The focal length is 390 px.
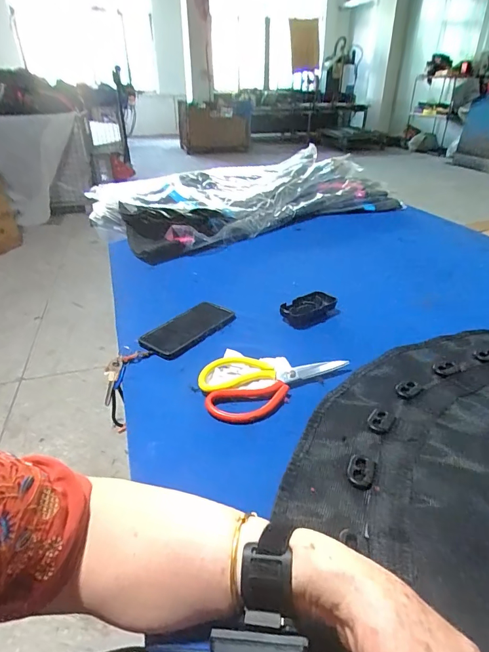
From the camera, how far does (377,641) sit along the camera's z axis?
0.748 feet

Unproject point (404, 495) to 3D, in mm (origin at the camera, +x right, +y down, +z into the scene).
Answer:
(157, 166, 389)

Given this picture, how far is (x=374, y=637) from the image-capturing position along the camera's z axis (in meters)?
0.229

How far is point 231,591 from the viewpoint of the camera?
0.916ft

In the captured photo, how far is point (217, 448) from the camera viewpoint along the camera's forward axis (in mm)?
507

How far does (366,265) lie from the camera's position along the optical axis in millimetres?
1127

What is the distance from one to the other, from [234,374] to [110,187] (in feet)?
3.271

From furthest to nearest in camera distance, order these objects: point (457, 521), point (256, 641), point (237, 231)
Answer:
point (237, 231) → point (457, 521) → point (256, 641)

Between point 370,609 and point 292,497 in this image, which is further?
point 292,497

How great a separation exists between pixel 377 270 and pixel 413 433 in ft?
2.413

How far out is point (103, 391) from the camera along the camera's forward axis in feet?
5.232

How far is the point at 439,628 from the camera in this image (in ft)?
0.773

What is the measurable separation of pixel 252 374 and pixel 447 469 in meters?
0.258

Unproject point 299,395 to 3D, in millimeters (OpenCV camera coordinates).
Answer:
(73, 92, 522)

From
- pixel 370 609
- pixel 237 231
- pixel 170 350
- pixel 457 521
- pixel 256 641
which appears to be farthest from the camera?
pixel 237 231

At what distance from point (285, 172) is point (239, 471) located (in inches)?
51.48

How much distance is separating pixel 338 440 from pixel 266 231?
819 millimetres

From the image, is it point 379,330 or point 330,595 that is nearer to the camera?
point 330,595

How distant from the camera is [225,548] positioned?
0.289 metres

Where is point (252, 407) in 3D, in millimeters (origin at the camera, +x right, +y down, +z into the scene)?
(10, 104, 505)

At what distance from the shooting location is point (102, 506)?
12.82 inches

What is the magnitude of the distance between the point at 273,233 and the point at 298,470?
2.802 feet

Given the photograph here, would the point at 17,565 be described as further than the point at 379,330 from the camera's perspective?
No
